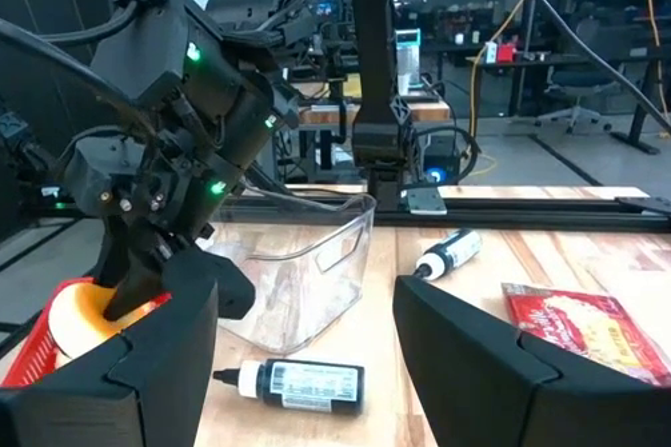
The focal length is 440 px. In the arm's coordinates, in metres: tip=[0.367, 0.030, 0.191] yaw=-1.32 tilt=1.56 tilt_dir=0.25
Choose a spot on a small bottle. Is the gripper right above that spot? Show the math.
Small bottle: pixel (304, 382)
Where the gripper would land: below the picture
Offset right in the picture: about -0.004 m
Offset up in the picture: about 0.164 m
Picture right, in the arm's axes = (cos(yaw), sin(yaw)) = (cos(-1.32), sin(-1.32)) = (0.248, -0.969)
Picture up, in the arm's axes = (-sin(yaw), cos(yaw)) = (0.969, 0.248)
Move = offset right * picture right + offset up * picture up = -0.004 * (0.248, -0.969) + 0.164 * (0.969, 0.248) = (0.158, 0.045) m
Goal = tip + move = (0.367, 0.030) + (0.158, 0.045) = (0.525, 0.075) m
Length of the move = sqrt(0.158^2 + 0.045^2) = 0.164 m
Lined up (within 0.02 m)? 0.164 >= 0.02, so no
